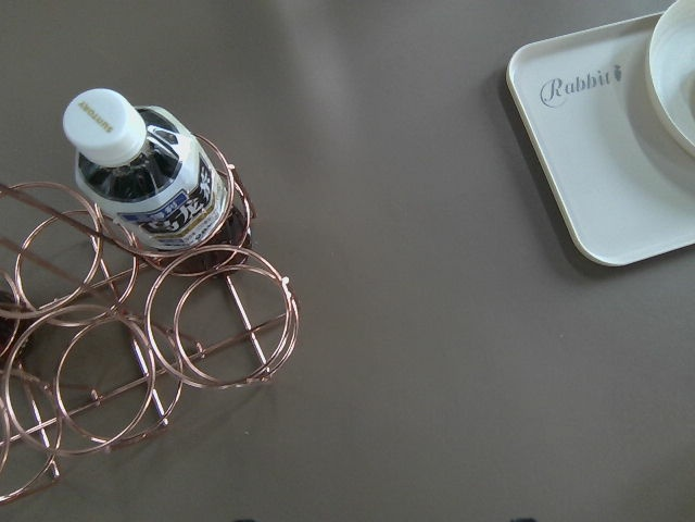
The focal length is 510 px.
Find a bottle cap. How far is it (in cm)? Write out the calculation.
Location: (104, 127)
Endpoints: (80, 152), (129, 104)
Apparent size = √((129 - 80)² + (152 - 104)²) = 69 px
True size ≈ 3.0 cm
Depth = focal length · true size / apparent size = 510 · 3.0 / 69 = 22.2 cm
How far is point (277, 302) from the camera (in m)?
0.420
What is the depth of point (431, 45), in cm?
48.1
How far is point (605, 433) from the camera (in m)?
0.404
